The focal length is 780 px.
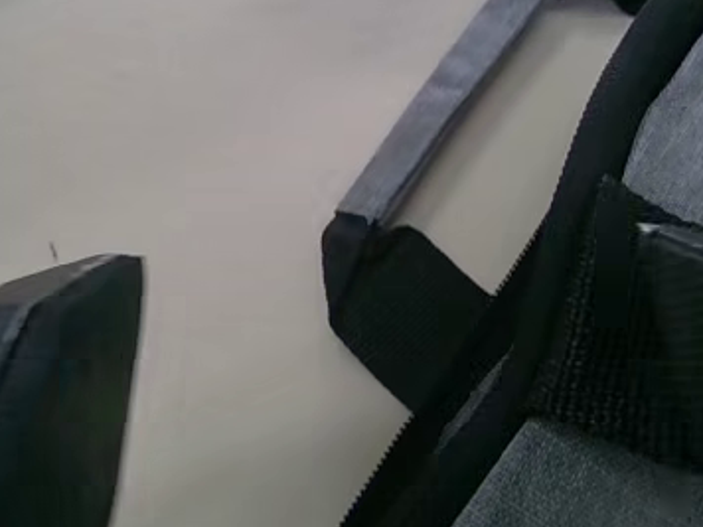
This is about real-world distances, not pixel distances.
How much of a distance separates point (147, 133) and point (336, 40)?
0.208 ft

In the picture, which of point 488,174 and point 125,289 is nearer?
point 125,289

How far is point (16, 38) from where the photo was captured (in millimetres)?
253

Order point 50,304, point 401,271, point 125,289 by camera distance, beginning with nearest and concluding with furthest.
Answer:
point 50,304
point 125,289
point 401,271

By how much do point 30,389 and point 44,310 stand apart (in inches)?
0.41

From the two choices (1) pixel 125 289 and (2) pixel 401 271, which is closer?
(1) pixel 125 289

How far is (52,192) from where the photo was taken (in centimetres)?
22.3

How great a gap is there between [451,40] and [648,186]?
0.399 feet

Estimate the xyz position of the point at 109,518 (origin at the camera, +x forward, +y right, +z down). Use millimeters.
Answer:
(83, -25, 27)

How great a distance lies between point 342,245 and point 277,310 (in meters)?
0.023

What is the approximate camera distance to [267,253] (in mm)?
200

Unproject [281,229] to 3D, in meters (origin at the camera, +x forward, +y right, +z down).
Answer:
(0.203, -0.018, -0.009)

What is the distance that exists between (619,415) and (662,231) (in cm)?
2.5

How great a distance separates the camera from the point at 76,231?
216 mm

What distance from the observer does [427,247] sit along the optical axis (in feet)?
0.622

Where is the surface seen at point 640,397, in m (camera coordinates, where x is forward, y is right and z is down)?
(0.102, 0.036, 0.017)

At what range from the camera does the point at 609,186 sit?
114 millimetres

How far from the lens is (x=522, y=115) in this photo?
20.8 cm

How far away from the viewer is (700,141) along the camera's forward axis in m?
0.117

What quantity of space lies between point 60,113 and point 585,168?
175 millimetres

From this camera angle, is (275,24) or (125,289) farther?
(275,24)

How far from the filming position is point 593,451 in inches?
4.11

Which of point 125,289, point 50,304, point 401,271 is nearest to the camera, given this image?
point 50,304
